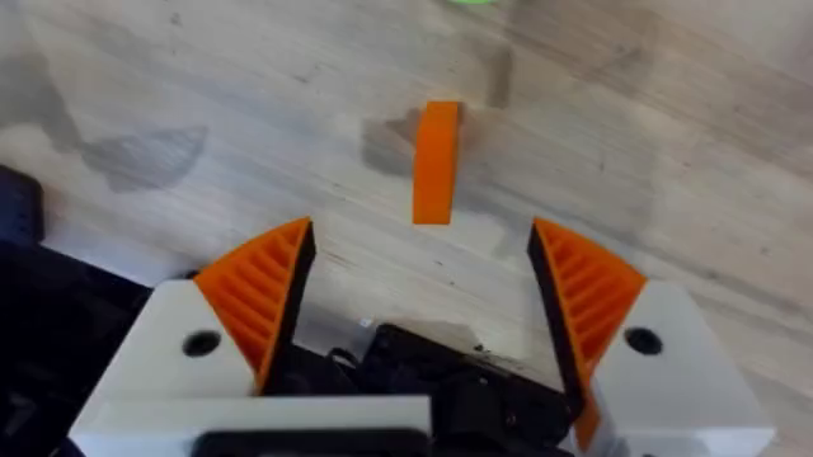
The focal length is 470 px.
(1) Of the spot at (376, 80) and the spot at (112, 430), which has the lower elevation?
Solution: spot at (376, 80)
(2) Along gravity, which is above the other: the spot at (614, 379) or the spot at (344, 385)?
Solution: spot at (614, 379)
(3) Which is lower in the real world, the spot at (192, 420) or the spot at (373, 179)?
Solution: spot at (373, 179)
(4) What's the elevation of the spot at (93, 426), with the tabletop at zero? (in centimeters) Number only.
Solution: 25.6
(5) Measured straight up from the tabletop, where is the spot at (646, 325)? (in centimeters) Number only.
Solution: 22.5
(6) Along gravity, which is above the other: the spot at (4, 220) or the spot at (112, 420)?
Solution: spot at (112, 420)
